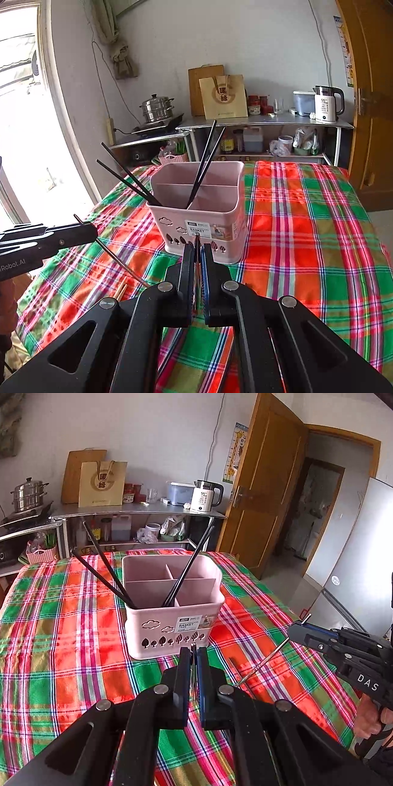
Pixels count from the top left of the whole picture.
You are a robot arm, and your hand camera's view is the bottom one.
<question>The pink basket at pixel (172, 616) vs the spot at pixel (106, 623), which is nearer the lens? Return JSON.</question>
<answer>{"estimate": "pink basket at pixel (172, 616)"}</answer>
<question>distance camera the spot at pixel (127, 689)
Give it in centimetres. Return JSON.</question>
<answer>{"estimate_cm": 23.2}</answer>
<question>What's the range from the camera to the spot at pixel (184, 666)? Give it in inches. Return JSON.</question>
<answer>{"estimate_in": 3.6}</answer>
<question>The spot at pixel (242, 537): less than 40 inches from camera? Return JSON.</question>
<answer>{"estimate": false}</answer>
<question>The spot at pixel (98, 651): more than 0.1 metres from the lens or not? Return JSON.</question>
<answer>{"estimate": true}</answer>
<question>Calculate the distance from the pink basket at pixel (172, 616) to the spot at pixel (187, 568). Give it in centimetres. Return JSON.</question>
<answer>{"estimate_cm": 7.0}</answer>
